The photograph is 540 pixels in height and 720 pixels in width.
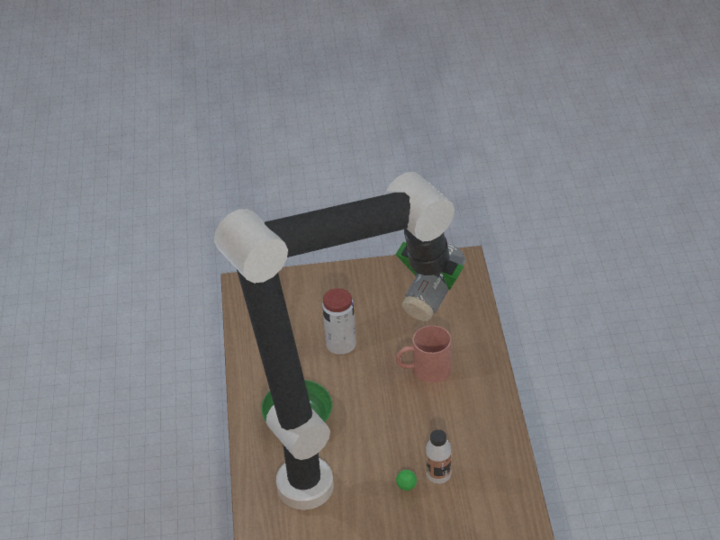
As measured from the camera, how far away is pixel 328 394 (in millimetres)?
2795

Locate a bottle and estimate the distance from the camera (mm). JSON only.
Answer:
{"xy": [438, 457], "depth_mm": 2612}

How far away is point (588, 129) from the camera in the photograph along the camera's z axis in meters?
4.53

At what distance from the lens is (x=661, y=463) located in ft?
11.65

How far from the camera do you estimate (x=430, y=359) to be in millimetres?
2802

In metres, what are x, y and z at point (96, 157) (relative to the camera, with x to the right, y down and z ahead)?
(-0.858, -0.368, 4.551)

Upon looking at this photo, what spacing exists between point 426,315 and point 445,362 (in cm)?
33.9

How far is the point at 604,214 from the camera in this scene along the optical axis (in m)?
4.23

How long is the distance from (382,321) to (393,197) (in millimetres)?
734

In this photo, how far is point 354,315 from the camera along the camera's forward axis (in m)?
2.87

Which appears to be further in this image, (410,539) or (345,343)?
(345,343)

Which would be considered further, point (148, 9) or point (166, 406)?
point (148, 9)

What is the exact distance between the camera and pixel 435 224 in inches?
90.74

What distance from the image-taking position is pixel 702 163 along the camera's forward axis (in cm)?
438.3

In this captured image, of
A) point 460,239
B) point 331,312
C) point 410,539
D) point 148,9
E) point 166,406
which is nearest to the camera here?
point 410,539

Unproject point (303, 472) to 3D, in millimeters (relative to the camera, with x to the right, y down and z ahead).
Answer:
(-104, 375, 2592)

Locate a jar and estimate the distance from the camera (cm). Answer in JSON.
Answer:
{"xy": [339, 321], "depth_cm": 284.4}

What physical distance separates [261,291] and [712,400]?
184.6cm

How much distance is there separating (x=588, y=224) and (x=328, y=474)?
1.80m
